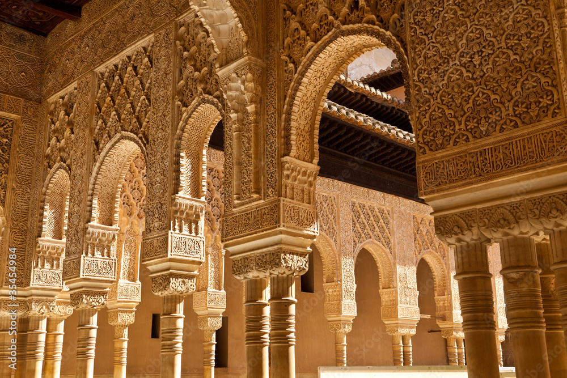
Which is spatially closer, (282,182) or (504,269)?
(504,269)

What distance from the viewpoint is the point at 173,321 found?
249 inches

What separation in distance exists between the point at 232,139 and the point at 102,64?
3.25 meters

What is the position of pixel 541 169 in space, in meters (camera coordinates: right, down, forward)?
(1.56, -0.12, 3.55)

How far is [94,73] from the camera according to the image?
26.8 feet

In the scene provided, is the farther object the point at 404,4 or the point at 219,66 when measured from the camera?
the point at 219,66

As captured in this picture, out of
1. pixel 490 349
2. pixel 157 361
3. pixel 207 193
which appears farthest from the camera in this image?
pixel 157 361

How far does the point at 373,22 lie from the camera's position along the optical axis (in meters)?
4.87

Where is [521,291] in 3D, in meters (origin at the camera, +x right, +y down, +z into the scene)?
(1.52, 0.65, 3.74)

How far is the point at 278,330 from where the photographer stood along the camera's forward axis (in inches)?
201

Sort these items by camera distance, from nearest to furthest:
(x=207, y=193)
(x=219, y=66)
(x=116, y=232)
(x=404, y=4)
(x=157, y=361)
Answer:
1. (x=404, y=4)
2. (x=219, y=66)
3. (x=116, y=232)
4. (x=207, y=193)
5. (x=157, y=361)

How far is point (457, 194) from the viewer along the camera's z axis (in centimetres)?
393

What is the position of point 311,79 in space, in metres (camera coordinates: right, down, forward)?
(0.26, -1.01, 5.41)

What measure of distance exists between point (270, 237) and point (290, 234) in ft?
0.59

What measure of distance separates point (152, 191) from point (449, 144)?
3.69m

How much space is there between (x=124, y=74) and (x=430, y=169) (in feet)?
16.2

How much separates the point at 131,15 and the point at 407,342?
8.44 meters

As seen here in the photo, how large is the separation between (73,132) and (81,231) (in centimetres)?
158

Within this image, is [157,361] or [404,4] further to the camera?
[157,361]

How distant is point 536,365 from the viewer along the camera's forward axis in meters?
3.60

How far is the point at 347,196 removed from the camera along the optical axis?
12.0m

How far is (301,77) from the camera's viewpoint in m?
5.38

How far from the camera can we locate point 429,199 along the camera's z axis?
4.09 meters
